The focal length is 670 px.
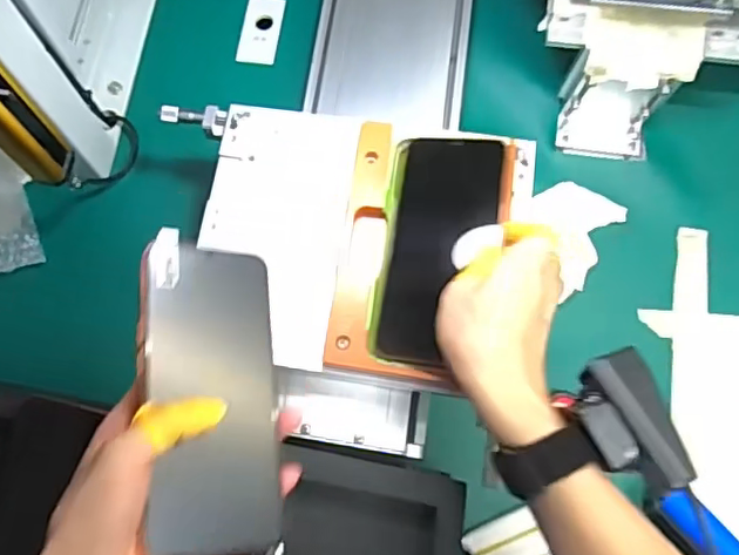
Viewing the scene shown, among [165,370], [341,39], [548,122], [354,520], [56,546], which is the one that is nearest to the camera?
[56,546]

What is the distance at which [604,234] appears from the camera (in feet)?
2.015

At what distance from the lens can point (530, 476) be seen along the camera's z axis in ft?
1.153

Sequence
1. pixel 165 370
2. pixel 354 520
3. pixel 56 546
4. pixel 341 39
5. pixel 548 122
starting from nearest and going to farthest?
pixel 56 546
pixel 165 370
pixel 354 520
pixel 341 39
pixel 548 122

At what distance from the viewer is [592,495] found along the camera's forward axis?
343 millimetres

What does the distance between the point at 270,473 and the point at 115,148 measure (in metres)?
0.396

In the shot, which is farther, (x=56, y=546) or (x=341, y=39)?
(x=341, y=39)

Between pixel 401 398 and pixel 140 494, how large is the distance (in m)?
0.227

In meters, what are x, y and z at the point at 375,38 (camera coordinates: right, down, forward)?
(0.004, -0.204, 0.568)

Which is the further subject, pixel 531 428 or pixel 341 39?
pixel 341 39

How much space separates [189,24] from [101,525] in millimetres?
516

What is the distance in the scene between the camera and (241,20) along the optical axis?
0.660m

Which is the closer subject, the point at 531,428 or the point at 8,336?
the point at 531,428

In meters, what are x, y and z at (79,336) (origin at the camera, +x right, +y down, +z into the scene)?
(-0.269, 0.054, 0.599)

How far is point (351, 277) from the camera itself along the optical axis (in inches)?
18.61

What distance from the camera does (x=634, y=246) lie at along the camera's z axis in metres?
0.614

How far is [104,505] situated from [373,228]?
0.855 ft

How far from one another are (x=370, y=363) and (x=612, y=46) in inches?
12.48

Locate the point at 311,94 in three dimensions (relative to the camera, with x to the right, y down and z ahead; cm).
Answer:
(-5.1, -15.8, 57.3)

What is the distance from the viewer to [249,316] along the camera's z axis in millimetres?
379

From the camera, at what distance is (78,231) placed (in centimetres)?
60.2

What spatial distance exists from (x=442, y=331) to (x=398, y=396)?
113 mm

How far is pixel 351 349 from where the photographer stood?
17.90 inches
